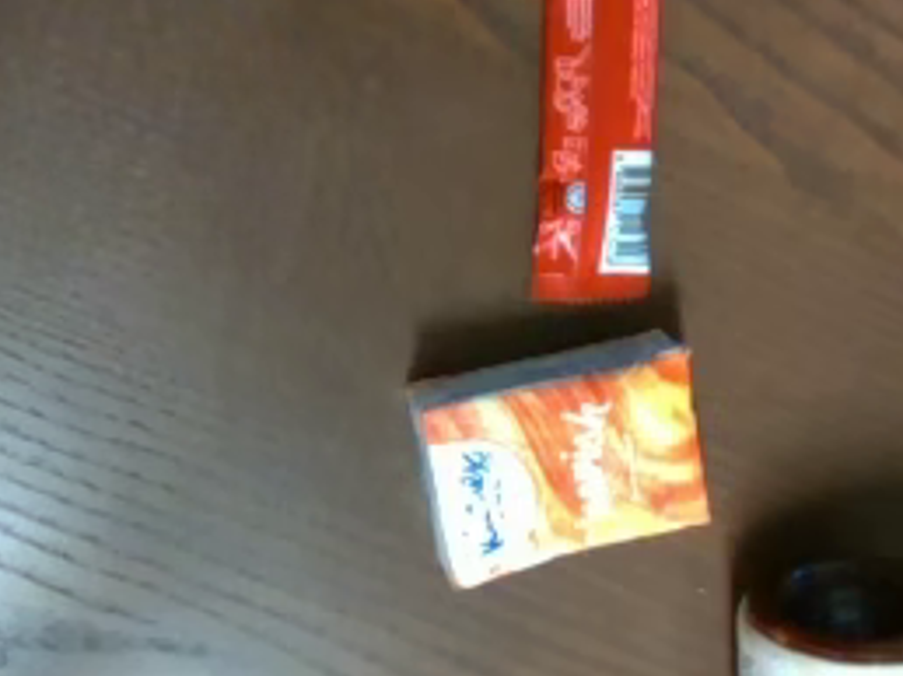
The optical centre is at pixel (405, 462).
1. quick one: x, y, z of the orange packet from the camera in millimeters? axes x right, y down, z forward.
(39, -5, 293)
